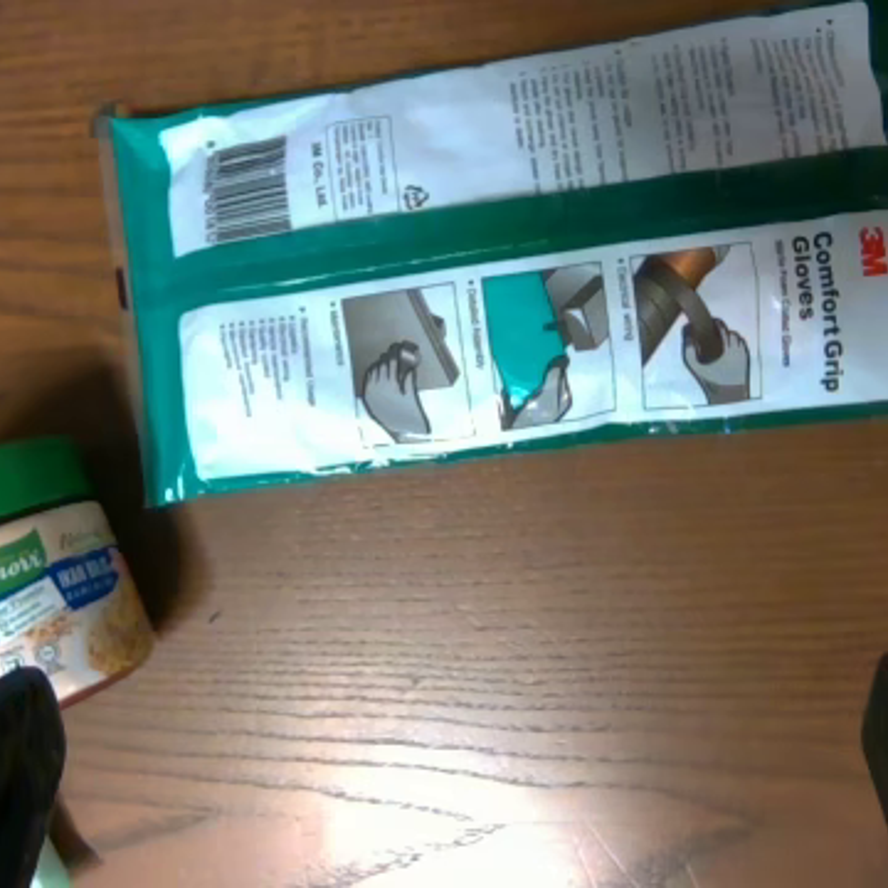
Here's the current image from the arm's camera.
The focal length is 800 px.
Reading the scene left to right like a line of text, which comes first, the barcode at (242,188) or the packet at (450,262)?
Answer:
the barcode
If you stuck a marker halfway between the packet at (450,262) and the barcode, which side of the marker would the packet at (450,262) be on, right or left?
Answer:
right
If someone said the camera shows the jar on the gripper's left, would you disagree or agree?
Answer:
agree
